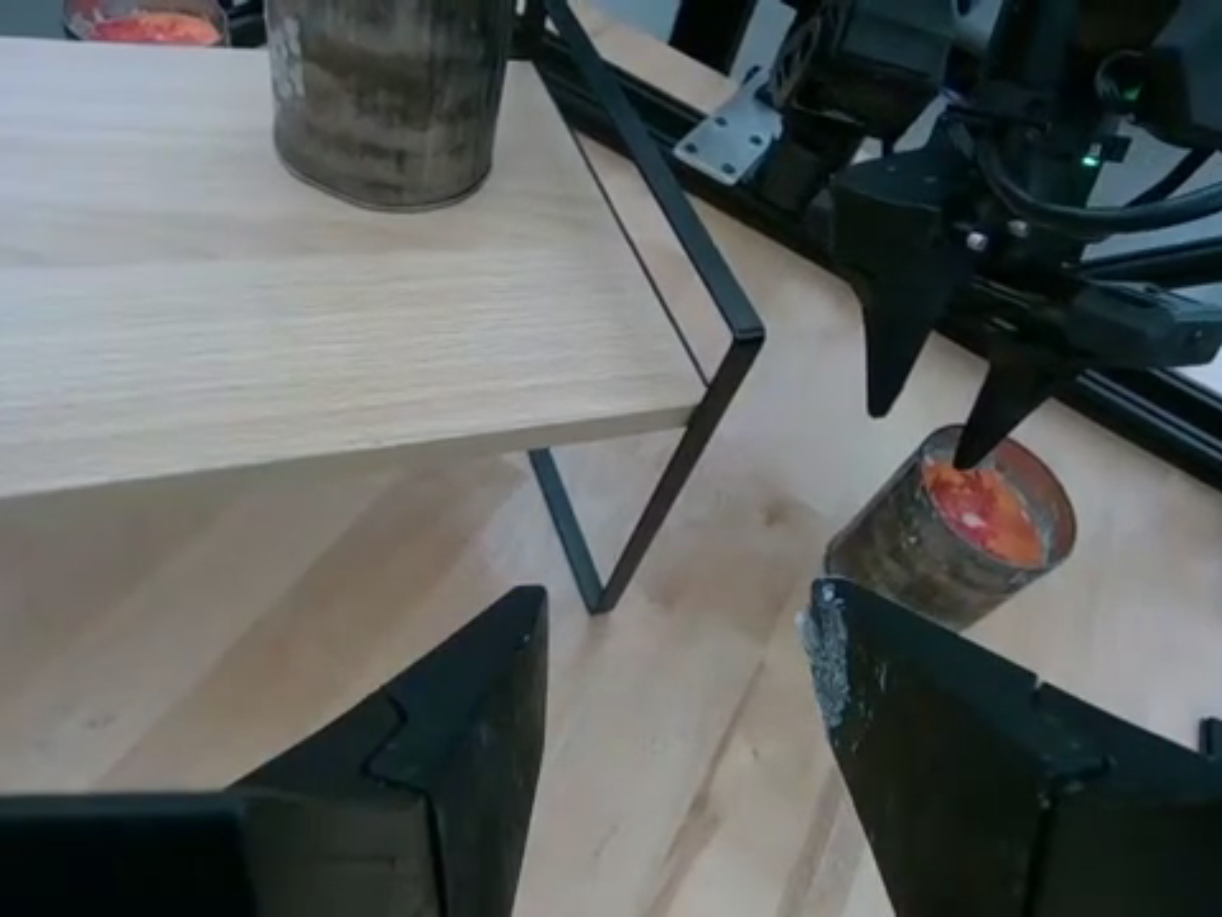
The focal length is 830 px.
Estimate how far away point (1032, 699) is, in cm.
7.0
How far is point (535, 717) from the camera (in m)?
0.094
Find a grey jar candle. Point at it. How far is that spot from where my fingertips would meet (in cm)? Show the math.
Where the fingertips would meet: at (673, 611), depth ≈ 11.0 cm
Grey jar candle: at (390, 64), depth ≈ 24.2 cm
Forward = object depth − fingertip depth = 24.2 − 11.0 = 13.2 cm
Right of the fingertips ≈ -7.1 cm
Down from the fingertips ≈ -13.8 cm
Straight-line distance = √(forward² + right² + down²) = √(13.2² + (-7.1)² + (-13.8)²) = 20.4 cm
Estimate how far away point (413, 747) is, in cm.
6.4
